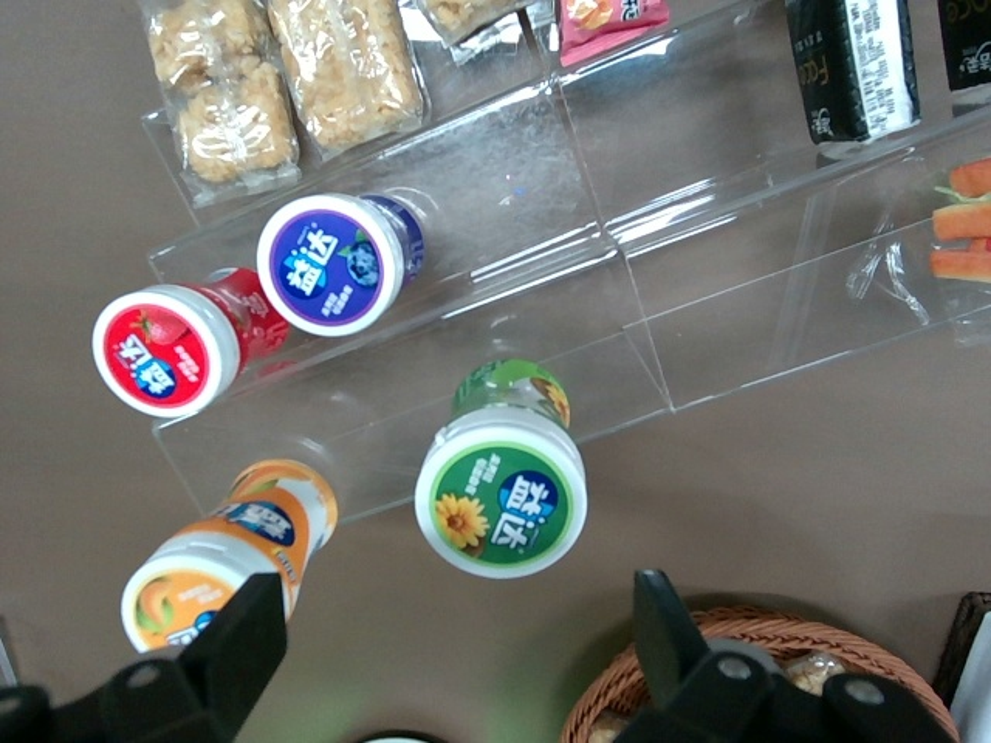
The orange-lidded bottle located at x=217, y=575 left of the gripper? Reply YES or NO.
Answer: YES
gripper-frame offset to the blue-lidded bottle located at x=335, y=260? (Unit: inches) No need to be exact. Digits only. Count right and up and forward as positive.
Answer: -2, 3, 3
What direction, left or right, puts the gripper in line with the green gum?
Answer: right
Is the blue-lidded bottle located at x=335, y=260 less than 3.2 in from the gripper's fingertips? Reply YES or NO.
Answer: NO
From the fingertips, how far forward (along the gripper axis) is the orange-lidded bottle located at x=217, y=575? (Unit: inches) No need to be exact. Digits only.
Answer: 2
